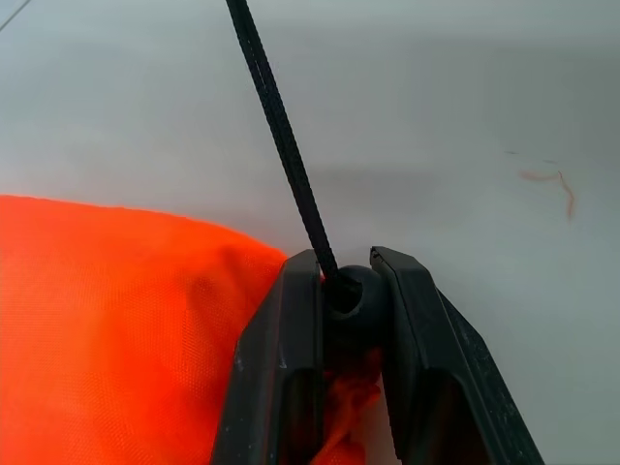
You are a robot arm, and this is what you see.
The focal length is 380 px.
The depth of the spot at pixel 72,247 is 96 millimeters.
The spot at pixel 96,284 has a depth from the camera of 87 millimeters.
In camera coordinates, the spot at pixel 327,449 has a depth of 74 millimeters.
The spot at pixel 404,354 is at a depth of 67 millimeters.
